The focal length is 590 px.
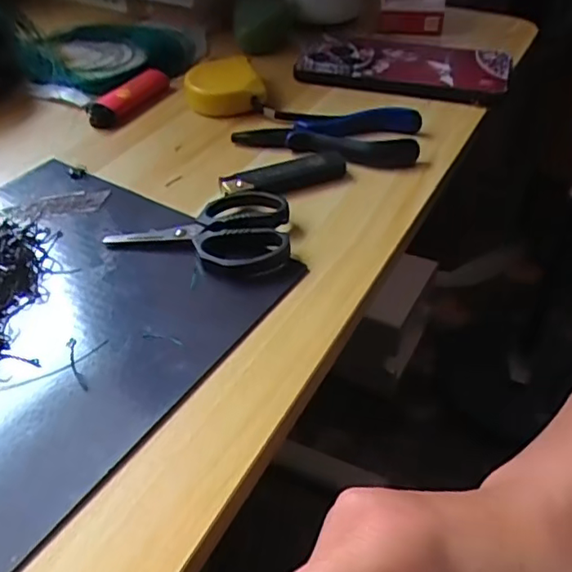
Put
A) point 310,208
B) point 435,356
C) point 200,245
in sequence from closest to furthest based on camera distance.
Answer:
point 200,245 → point 310,208 → point 435,356

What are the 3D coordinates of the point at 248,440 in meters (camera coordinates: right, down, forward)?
(-0.015, 0.062, 0.238)

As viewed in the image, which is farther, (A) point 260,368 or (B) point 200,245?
(B) point 200,245

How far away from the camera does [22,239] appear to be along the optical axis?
310 mm

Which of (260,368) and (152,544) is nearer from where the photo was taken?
(152,544)

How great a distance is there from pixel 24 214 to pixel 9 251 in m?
0.055

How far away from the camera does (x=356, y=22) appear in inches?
22.47

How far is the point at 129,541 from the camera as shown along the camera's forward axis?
0.206 metres

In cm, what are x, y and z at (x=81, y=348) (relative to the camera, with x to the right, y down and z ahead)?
(-9.4, 2.9, 27.2)

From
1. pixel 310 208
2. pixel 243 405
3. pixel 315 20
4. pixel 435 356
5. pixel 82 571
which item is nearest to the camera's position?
pixel 82 571

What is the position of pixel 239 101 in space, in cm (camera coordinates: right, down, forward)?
(-3.4, -13.1, 42.3)

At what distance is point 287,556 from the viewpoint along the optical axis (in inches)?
41.58

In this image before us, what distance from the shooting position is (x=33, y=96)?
1.522 ft

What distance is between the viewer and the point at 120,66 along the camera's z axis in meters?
0.491

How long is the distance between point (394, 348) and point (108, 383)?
38.05 inches

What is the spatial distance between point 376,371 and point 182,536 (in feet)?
3.393

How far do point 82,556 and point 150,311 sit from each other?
11.6 centimetres

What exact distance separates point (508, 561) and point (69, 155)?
0.349 metres

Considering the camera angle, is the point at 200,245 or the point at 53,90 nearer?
the point at 200,245

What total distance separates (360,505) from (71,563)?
0.331ft

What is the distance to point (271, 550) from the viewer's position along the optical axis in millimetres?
1056

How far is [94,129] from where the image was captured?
418 millimetres

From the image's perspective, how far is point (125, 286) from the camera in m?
0.301
